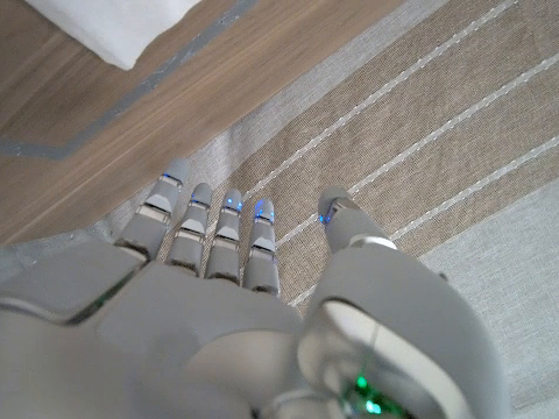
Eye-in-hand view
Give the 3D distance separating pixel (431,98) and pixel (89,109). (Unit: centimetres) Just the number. 50.1
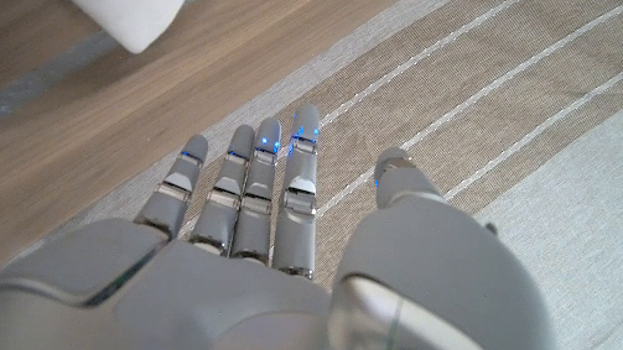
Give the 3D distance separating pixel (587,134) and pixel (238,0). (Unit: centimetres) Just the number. 67.9
